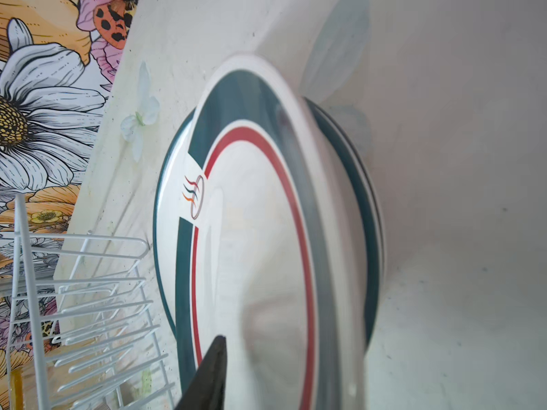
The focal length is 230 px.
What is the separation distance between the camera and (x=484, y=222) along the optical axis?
0.319ft

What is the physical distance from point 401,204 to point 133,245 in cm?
32.4

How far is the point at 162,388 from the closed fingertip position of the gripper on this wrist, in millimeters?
249

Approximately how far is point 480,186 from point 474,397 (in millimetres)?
81

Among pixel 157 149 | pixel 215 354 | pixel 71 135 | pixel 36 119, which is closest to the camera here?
pixel 215 354

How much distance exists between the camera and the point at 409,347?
0.363 ft

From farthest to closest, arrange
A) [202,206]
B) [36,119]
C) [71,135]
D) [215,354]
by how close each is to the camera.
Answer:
[71,135]
[36,119]
[202,206]
[215,354]

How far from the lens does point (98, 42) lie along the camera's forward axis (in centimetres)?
32.8

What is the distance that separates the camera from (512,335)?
9.2 centimetres

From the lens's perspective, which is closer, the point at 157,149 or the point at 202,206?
the point at 202,206

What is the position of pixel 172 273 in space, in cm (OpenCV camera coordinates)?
(-8.4, 5.3, 18.0)

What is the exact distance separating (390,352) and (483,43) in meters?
0.13

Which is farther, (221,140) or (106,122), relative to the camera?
(106,122)

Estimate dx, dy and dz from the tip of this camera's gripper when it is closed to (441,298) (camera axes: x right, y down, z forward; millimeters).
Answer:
(81, -17, 13)

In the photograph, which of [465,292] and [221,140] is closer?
[465,292]

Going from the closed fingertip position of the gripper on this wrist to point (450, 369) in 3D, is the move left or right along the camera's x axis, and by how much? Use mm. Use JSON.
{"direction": "right", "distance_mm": 84}

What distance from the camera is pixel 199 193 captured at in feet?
0.53

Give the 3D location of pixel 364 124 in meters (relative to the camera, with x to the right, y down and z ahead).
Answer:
(0.047, -0.038, 0.125)

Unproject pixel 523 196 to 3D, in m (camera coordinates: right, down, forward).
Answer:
(0.091, -0.003, 0.092)

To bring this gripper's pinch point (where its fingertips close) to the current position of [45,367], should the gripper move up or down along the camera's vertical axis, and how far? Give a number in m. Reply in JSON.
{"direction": "down", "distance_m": 0.037}

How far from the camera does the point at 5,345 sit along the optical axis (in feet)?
1.97

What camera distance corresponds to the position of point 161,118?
256 mm

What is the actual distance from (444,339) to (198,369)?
104 mm

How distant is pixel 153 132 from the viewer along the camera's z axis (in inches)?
10.58

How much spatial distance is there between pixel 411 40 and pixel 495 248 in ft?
0.30

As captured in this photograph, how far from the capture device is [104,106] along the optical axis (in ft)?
1.31
